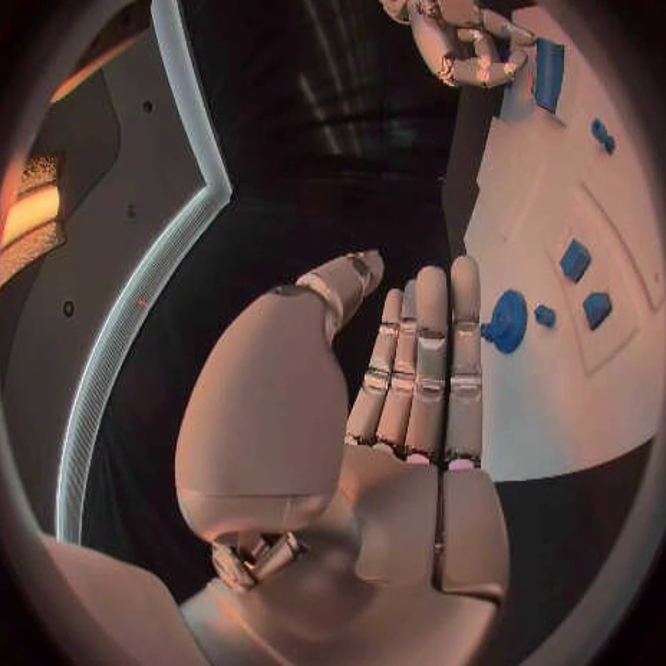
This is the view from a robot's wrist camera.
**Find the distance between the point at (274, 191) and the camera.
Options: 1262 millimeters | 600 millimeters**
1262 millimeters

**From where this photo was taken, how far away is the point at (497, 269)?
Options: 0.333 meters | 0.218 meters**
0.218 meters

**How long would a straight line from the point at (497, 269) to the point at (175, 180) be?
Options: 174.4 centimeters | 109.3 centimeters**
174.4 centimeters

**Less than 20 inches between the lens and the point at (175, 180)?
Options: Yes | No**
No

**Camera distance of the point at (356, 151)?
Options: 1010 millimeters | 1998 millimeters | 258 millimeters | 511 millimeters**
1010 millimeters

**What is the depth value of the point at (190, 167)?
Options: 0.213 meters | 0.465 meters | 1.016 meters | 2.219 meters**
1.016 meters

